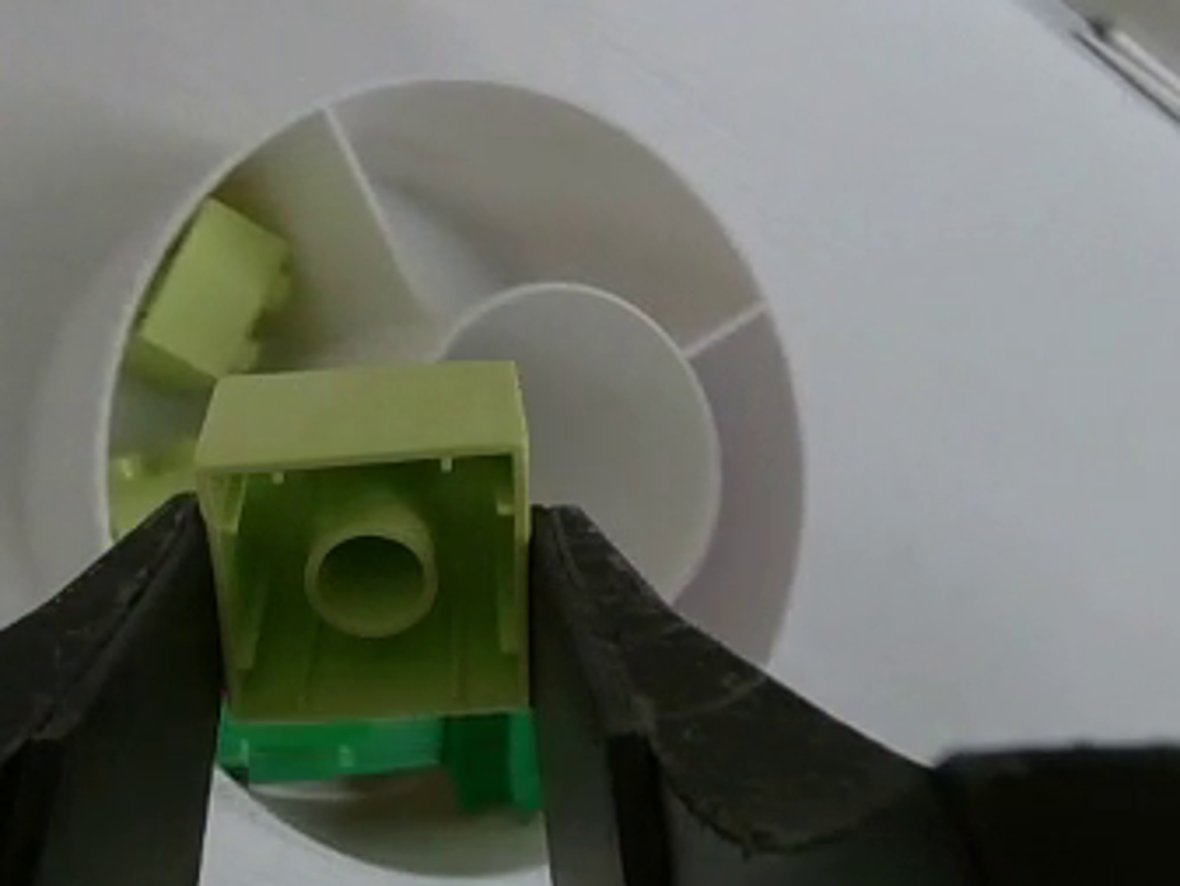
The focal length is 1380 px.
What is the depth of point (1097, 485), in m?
0.467
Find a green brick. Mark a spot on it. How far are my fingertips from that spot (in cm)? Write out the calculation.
Where the fingertips would meet: at (372, 530), depth ≈ 14.9 cm
Green brick: at (365, 485), depth ≈ 13.8 cm
Forward = object depth - fingertip depth = 13.8 - 14.9 = -1.1 cm
Right of the fingertips ≈ 0.0 cm
Down from the fingertips ≈ -0.6 cm
Straight-line distance = √(forward² + right² + down²) = √((-1.1)² + 0.0² + (-0.6)²) = 1.3 cm
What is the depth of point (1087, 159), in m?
0.480
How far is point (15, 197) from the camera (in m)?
0.309
